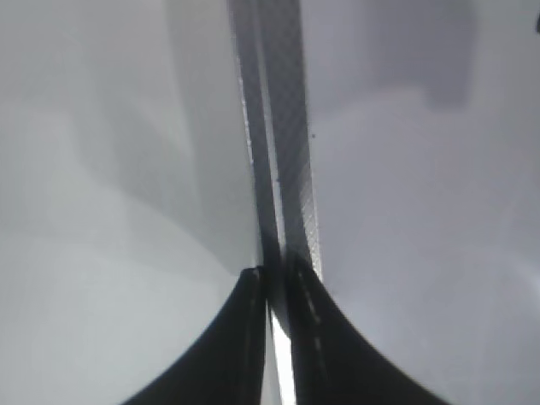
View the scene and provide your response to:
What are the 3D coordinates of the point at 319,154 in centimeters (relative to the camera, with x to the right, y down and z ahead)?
(1.5, -1.4, 12.4)

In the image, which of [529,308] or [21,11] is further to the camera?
[529,308]

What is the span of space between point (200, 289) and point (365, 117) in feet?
0.271

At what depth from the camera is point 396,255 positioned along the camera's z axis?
143 millimetres

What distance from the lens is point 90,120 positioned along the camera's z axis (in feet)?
0.418

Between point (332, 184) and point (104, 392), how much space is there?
12.0 centimetres

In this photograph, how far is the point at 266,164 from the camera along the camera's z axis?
120 mm

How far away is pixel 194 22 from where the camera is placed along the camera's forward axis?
0.118m

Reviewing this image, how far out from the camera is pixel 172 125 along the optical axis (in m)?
0.129

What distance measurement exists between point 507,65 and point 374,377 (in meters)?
0.100

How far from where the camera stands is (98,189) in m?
0.136

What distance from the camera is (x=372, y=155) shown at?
0.127 m

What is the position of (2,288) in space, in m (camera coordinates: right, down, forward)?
(-0.093, 0.030, 0.148)

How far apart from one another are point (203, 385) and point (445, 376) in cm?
13.0

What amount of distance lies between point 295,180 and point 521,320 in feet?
0.344

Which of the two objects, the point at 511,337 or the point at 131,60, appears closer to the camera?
the point at 131,60

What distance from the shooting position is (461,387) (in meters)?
0.168

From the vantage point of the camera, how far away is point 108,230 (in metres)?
0.142

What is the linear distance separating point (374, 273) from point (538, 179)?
0.195ft

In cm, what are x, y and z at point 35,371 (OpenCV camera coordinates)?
(-8.8, 6.3, 16.1)
